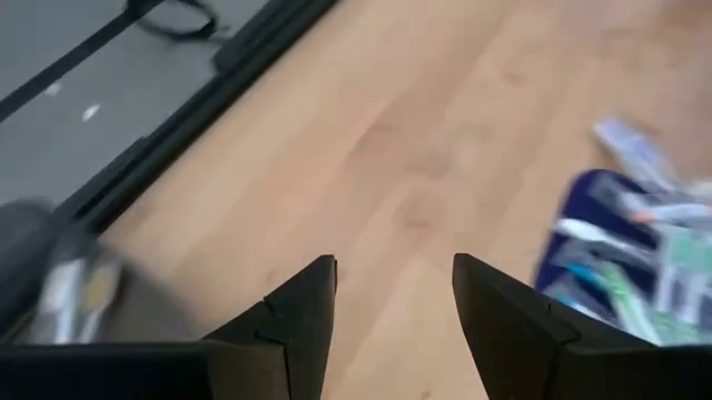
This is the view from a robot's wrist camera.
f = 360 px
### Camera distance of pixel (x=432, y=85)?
35.0 centimetres.

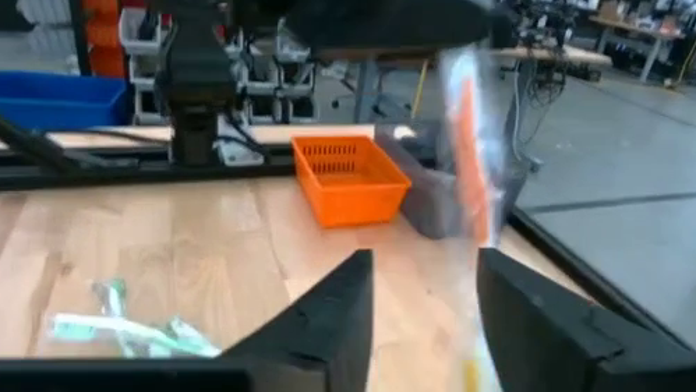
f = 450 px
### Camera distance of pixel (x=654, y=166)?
328.3 centimetres.

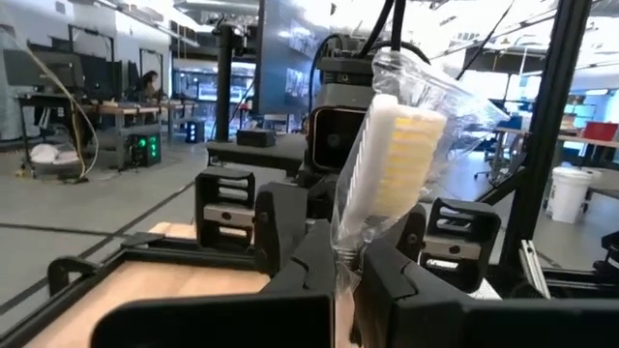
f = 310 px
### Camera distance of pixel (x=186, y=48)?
525.1 centimetres.

